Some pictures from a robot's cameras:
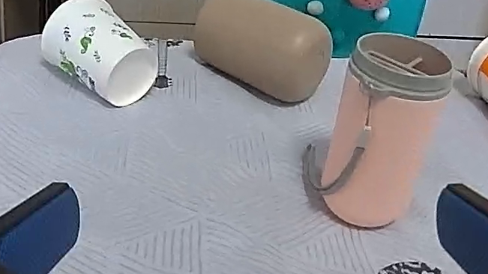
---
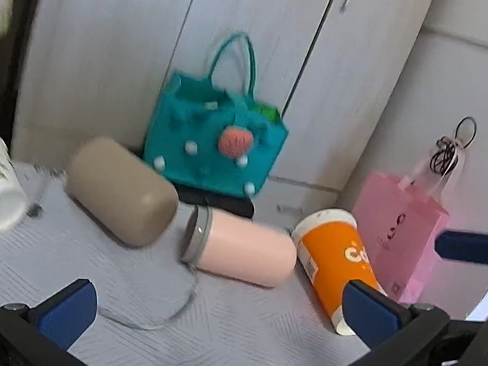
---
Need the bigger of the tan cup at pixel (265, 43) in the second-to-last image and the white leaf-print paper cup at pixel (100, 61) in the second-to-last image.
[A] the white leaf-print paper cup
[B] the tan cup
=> [B]
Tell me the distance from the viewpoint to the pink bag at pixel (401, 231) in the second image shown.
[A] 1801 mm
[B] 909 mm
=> [B]
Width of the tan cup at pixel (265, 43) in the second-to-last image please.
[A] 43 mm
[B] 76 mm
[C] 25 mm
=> [B]
